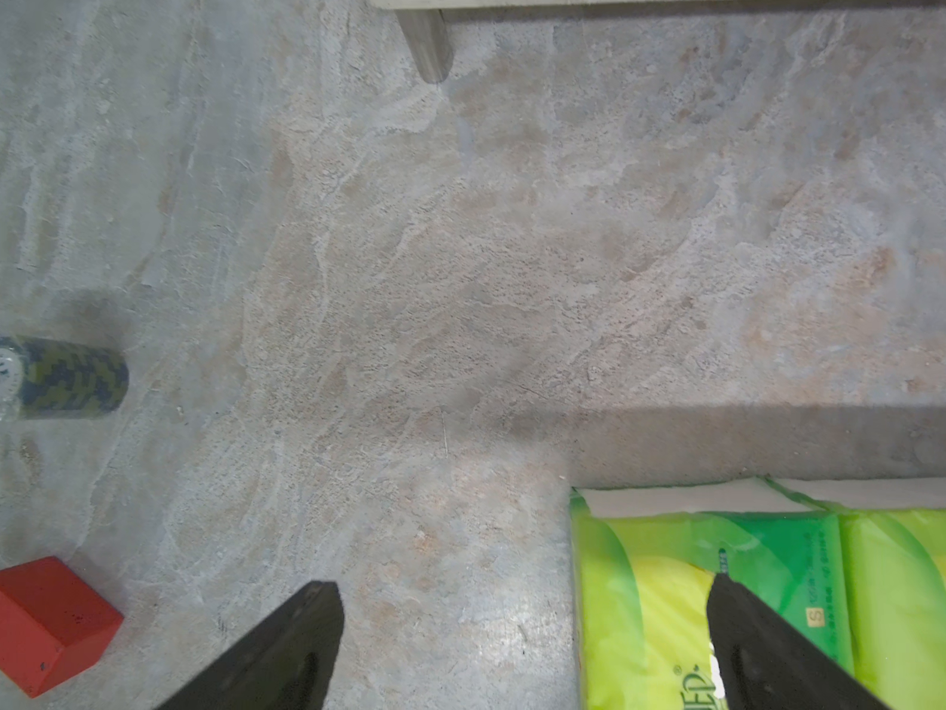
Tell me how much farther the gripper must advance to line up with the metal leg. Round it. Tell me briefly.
0.19 metres from the fingertips.
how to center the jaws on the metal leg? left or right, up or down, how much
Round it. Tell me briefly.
It needs 0.05 metres left and 0.14 metres up.
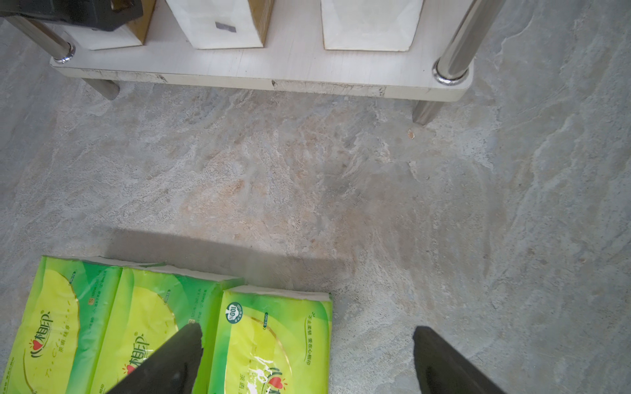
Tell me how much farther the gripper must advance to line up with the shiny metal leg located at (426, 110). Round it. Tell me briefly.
0.21 metres from the fingertips.
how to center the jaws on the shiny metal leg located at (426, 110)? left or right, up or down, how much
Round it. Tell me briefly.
It needs 0.13 metres right and 0.07 metres up.
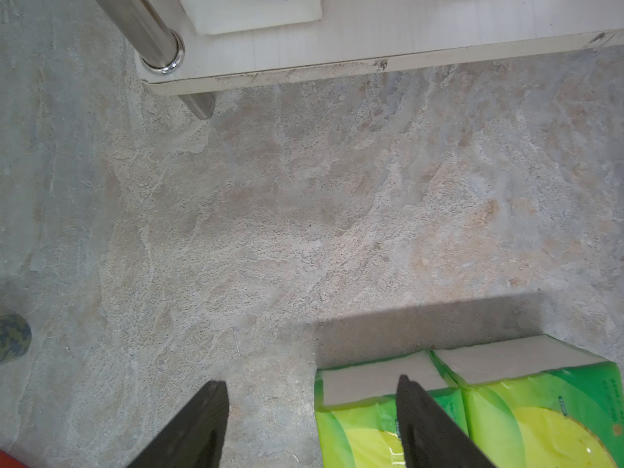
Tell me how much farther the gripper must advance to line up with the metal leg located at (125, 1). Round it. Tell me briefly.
0.11 metres from the fingertips.
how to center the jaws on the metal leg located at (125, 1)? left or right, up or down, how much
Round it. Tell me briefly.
It needs 0.10 metres left and 0.12 metres up.
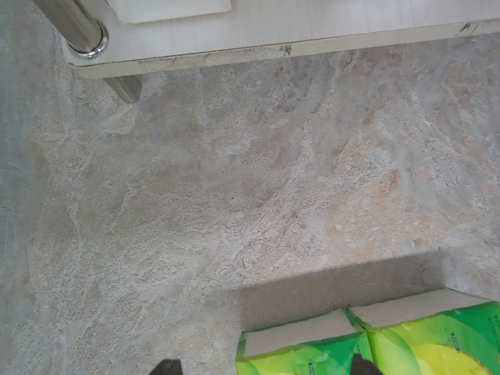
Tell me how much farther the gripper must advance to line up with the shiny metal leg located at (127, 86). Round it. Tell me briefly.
0.20 metres from the fingertips.
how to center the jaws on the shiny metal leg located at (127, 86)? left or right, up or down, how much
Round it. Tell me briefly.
It needs 0.13 metres left and 0.07 metres up.
